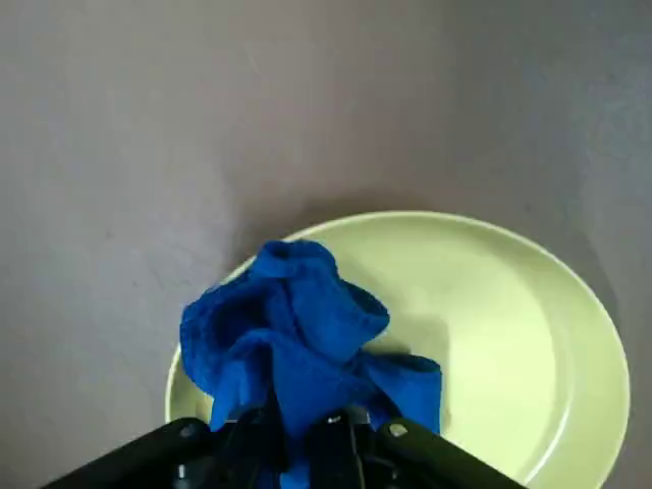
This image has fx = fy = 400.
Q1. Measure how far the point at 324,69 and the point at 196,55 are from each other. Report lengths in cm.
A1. 4.5 cm

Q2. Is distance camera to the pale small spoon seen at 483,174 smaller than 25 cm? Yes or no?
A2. Not found

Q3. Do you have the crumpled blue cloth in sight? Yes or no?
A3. Yes

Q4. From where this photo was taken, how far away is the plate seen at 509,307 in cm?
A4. 16.0 cm

